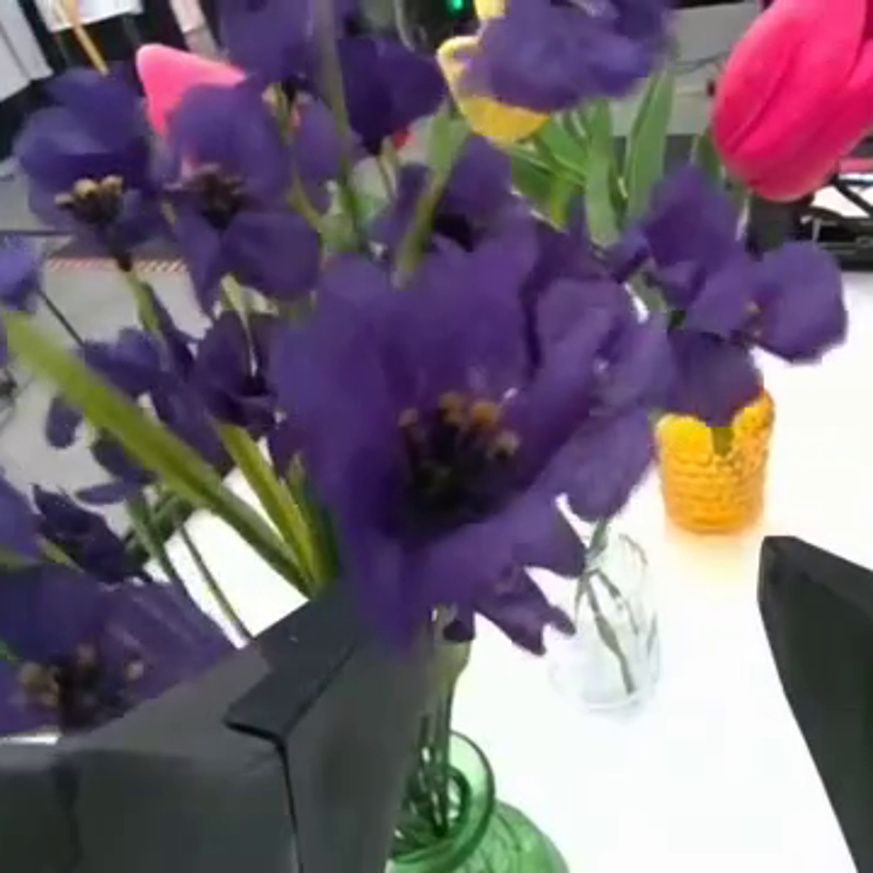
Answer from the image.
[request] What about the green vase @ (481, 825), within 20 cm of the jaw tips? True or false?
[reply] True.
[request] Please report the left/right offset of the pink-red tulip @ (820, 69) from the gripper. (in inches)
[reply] Right 2.2 in.
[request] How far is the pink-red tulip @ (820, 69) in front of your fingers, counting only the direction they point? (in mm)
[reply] 93 mm.
